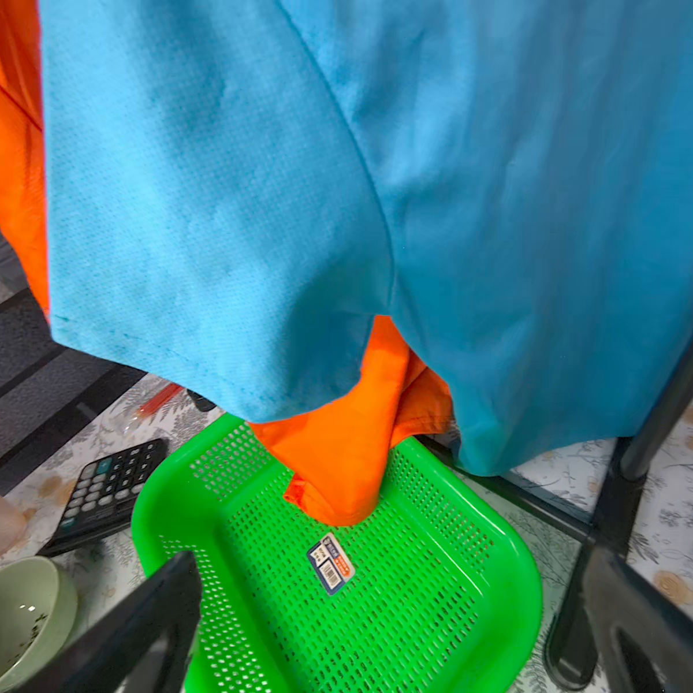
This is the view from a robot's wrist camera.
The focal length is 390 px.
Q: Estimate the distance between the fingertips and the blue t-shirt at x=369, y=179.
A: From the end effector fingertips to the blue t-shirt at x=369, y=179 it is 11.1 centimetres.
